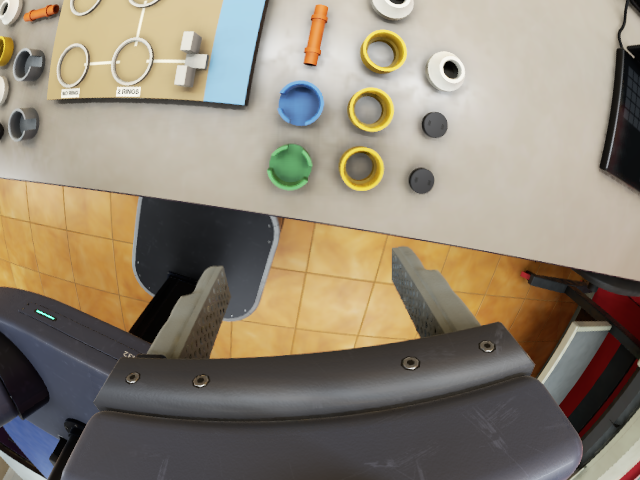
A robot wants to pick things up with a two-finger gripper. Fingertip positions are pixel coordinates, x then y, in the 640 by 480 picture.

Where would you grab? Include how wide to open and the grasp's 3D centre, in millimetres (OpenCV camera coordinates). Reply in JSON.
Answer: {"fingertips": [[300, 33], [332, 39]], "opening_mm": 37, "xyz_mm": [-4, -232, 301]}

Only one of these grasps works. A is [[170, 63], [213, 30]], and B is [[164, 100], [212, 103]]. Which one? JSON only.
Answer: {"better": "A", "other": "misses"}

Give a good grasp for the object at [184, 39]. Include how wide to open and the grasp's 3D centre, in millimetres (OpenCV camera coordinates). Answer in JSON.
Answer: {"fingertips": [[176, 60], [216, 62]], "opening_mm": 48, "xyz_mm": [-135, -195, 282]}

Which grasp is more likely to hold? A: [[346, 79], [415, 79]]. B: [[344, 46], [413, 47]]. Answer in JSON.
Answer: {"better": "B", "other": "slips"}

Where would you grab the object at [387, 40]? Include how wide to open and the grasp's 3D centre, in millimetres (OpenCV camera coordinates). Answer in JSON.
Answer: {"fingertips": [[359, 32], [401, 76]], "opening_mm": 71, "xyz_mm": [70, -215, 310]}

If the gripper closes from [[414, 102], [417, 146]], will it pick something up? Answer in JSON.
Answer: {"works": false, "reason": "slips"}

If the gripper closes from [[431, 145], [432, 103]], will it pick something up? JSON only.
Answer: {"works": true}

